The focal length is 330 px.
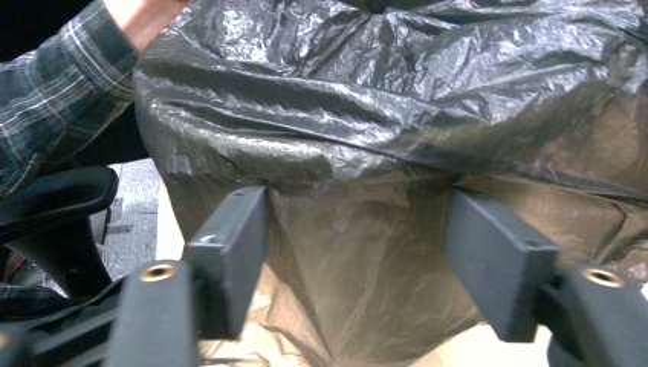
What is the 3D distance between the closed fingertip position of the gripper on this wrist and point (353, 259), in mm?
22

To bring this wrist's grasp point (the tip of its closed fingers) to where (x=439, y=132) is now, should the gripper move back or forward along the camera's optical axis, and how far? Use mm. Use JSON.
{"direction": "back", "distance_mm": 24}

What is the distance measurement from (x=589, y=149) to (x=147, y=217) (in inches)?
60.58

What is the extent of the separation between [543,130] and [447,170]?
0.028 meters

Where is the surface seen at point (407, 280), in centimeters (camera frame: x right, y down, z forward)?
(3.2, 3.7, 12.7)

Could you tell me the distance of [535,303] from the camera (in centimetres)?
7.1

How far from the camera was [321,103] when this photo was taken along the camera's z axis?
0.099 m

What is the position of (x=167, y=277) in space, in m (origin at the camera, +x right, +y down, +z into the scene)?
(-0.030, 0.018, 0.064)

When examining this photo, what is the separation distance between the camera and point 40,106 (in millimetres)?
326

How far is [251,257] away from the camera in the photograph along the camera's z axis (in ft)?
0.284

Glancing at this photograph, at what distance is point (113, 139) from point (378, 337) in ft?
4.512

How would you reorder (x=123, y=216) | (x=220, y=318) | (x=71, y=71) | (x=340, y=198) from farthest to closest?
(x=123, y=216), (x=71, y=71), (x=340, y=198), (x=220, y=318)

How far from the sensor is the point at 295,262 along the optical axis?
4.83 inches

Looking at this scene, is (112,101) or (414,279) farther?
(112,101)

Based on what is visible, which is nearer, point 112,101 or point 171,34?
point 171,34

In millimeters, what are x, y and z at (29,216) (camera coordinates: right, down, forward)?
(-362, 41, 407)

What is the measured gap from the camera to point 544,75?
3.59 inches

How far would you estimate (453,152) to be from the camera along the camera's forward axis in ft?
0.292

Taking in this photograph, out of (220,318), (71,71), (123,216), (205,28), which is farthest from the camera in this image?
(123,216)

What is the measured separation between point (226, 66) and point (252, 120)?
0.094 feet

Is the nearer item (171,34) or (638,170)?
(638,170)

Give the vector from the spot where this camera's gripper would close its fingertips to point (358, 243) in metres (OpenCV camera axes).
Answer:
(0.003, 0.014, 0.002)

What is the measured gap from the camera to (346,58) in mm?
117

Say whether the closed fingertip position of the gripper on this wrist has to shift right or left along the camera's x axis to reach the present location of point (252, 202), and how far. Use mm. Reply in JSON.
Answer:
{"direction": "left", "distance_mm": 28}

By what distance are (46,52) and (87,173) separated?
187mm

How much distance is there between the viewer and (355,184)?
0.093 meters

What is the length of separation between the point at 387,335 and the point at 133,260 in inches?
52.56
